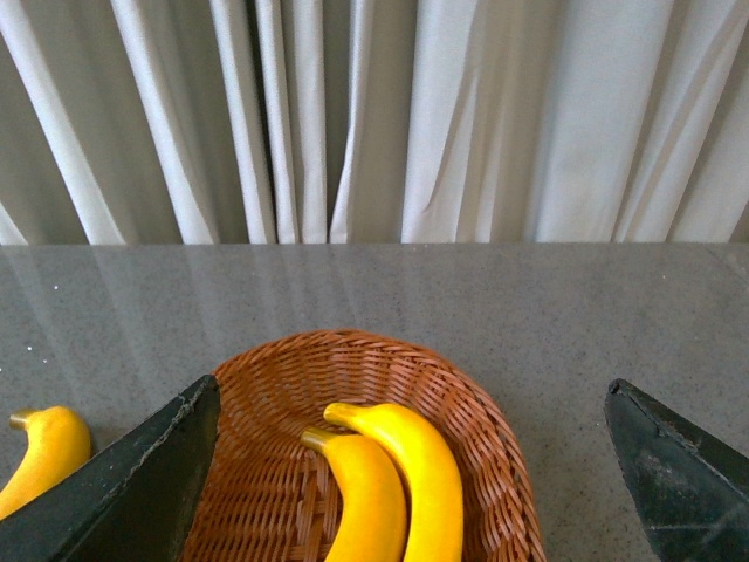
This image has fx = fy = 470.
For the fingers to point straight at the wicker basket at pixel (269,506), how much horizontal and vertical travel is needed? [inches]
3.1 left, 8.5 down
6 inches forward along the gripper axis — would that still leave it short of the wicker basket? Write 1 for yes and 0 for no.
0
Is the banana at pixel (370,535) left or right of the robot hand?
left
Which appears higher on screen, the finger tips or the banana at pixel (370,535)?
the finger tips
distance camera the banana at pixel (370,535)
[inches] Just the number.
9.9
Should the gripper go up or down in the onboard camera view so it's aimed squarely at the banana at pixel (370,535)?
down
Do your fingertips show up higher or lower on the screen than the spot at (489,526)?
higher
